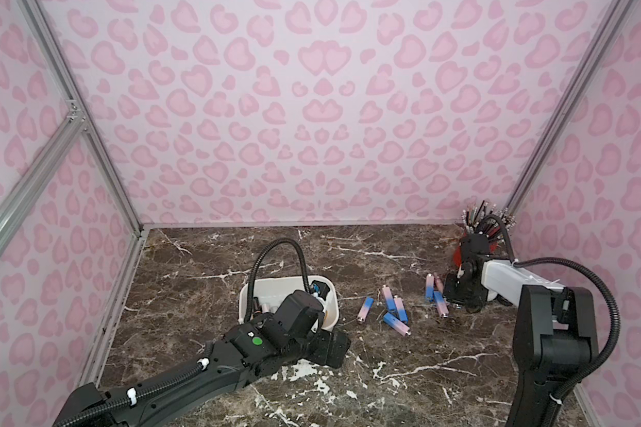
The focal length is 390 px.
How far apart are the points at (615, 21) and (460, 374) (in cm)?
82.3
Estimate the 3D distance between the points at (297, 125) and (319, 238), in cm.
35.2
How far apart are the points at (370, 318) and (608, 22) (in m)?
0.828
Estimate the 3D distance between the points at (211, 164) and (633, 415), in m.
1.165
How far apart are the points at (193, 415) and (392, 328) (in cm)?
52.4
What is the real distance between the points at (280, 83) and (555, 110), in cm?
70.2
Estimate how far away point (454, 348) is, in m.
0.965
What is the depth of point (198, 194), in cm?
119.0
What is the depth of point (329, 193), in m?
1.190
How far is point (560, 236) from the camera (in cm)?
103.1
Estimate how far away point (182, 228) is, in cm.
123.6
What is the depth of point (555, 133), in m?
0.998
